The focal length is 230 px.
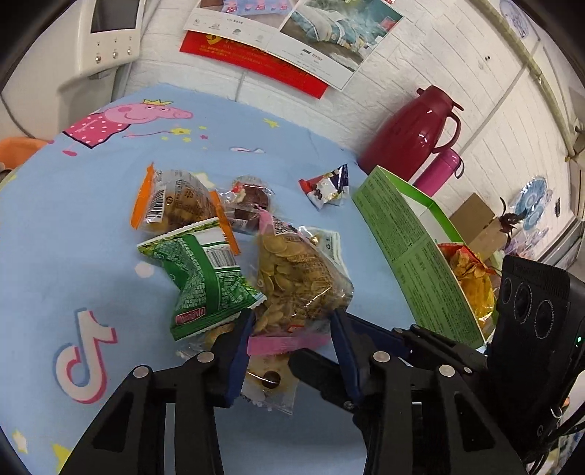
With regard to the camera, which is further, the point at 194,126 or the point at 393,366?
the point at 194,126

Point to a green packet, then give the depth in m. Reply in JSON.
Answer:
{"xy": [204, 278], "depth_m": 0.107}

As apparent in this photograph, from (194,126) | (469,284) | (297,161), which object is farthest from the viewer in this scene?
(297,161)

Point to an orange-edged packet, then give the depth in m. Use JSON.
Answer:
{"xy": [175, 208], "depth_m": 0.127}

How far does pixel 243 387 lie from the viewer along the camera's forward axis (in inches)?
4.06

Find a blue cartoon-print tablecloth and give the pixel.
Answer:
[73,227]

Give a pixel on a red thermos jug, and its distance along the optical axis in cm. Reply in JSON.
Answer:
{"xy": [409, 128], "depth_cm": 40.1}

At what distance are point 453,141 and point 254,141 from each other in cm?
43.6

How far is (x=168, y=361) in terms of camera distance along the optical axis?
0.103 m

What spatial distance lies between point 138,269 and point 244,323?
87 millimetres

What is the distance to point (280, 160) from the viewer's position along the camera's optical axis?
314 mm

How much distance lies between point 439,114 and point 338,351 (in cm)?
55.2

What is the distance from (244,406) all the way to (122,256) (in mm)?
126

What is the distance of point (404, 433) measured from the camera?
41 mm

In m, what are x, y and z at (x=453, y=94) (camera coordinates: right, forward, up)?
(0.452, 0.387, 0.459)

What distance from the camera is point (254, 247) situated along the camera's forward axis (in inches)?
7.26

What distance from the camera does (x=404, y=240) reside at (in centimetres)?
25.7

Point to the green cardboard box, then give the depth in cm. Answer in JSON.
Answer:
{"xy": [413, 256], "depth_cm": 24.4}

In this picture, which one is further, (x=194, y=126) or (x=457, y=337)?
(x=194, y=126)

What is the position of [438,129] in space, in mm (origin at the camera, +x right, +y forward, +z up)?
(340, 383, 299)

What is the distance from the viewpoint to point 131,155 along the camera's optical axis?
0.589 ft

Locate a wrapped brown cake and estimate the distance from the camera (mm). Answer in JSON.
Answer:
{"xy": [252, 201], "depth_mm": 171}

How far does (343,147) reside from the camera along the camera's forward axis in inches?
21.60
